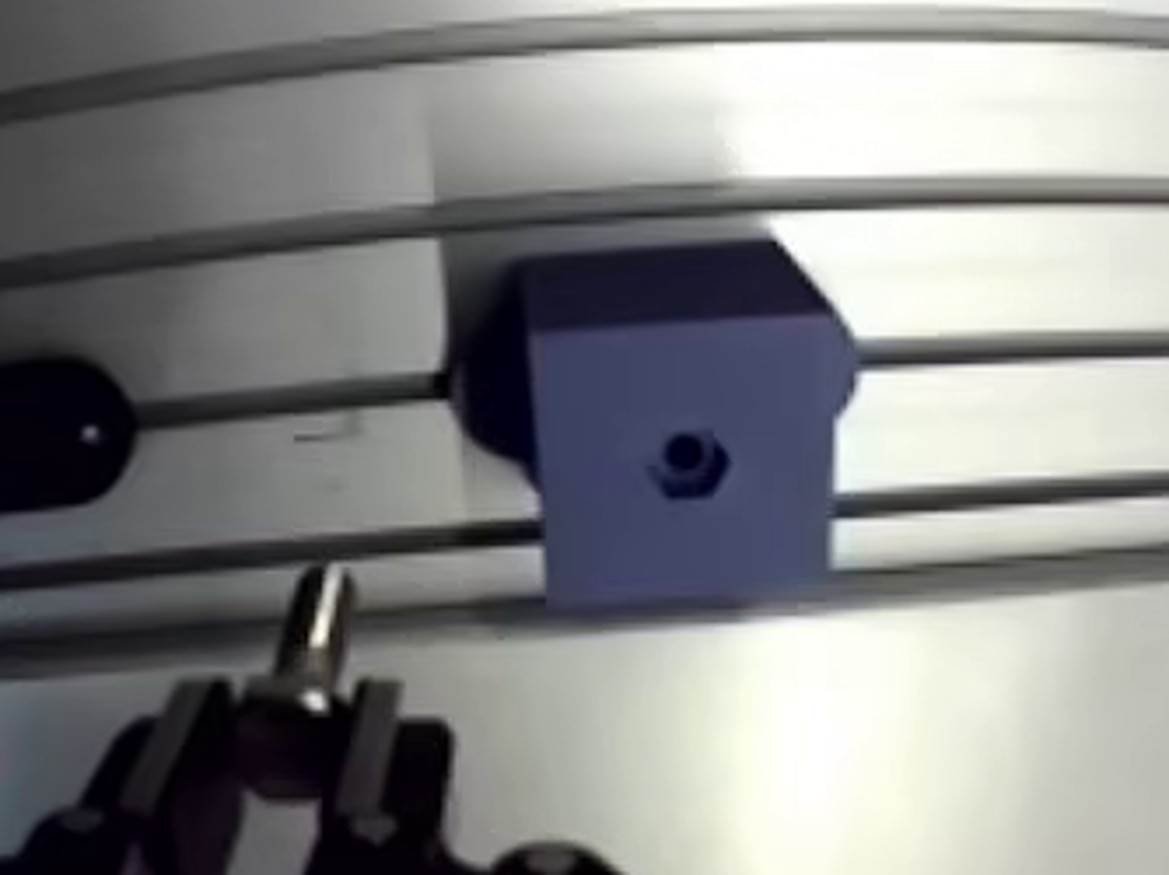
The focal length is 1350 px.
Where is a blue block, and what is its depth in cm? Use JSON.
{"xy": [687, 337], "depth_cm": 31.3}
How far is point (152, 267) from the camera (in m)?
0.37
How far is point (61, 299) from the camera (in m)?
0.37
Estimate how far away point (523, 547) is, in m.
0.42
